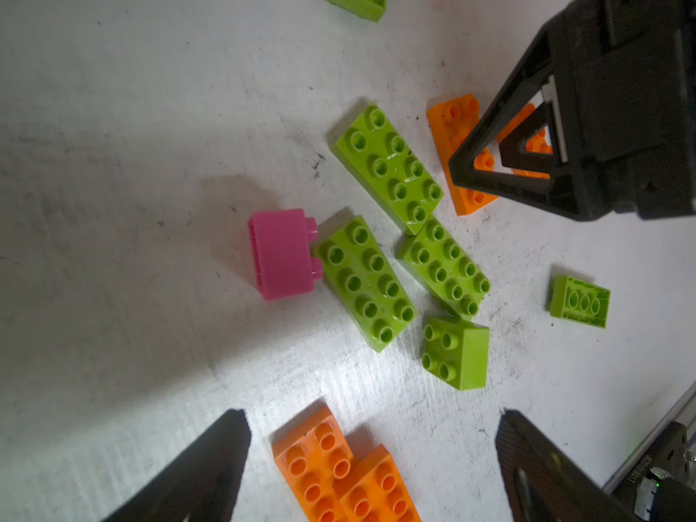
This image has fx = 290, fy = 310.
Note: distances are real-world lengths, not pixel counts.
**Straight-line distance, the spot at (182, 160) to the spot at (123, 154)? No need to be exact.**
2 cm

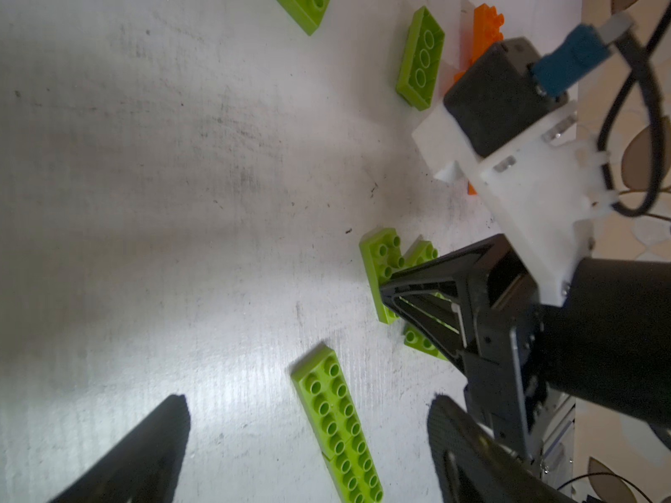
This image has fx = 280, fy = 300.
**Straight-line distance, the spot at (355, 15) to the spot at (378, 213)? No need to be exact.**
13 cm

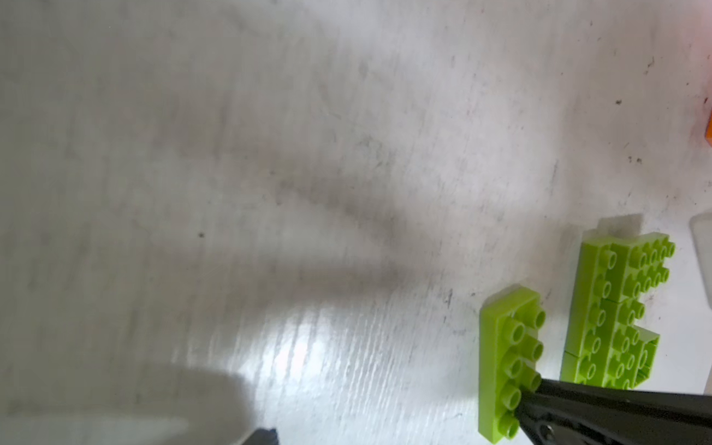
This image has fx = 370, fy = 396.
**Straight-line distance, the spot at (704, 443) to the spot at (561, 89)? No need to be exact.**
14 cm

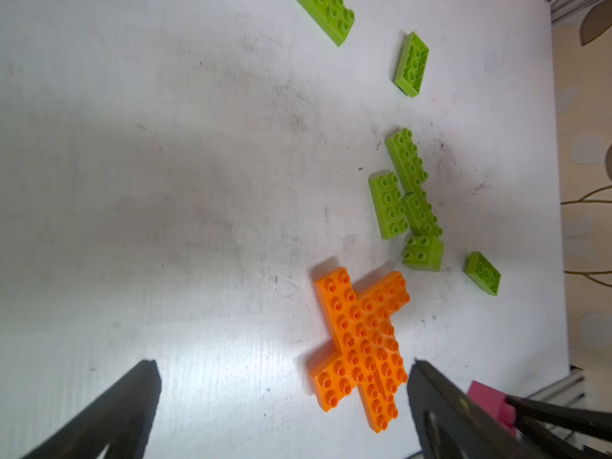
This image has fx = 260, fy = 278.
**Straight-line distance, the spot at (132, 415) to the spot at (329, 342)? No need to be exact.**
19 cm

